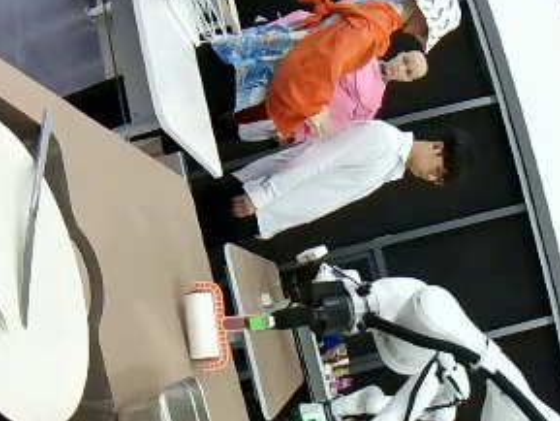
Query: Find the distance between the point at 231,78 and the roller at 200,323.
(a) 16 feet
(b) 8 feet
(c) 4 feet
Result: (c)
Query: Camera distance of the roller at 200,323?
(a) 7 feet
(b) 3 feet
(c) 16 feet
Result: (b)
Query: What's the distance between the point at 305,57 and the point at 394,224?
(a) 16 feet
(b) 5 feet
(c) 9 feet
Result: (c)
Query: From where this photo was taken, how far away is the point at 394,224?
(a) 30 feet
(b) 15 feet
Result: (b)
